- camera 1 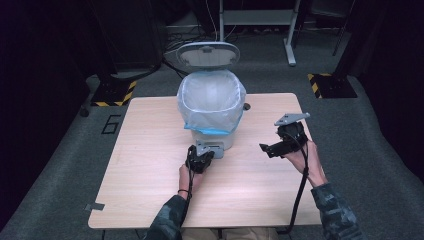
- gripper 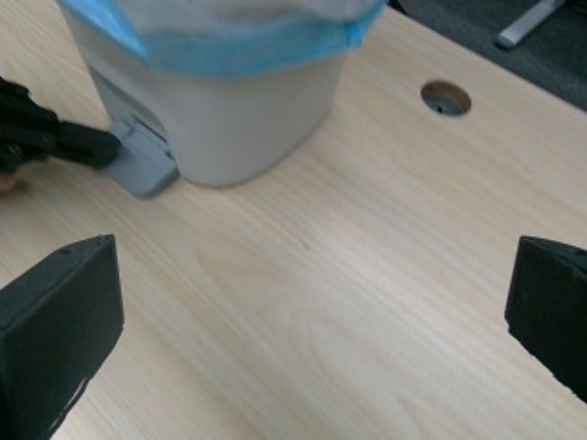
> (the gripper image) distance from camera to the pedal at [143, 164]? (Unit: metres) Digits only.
0.294
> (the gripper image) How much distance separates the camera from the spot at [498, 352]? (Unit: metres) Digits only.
0.268
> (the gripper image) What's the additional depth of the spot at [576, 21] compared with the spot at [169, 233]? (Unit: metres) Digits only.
1.386
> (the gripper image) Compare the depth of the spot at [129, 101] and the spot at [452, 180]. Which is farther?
spot at [452, 180]
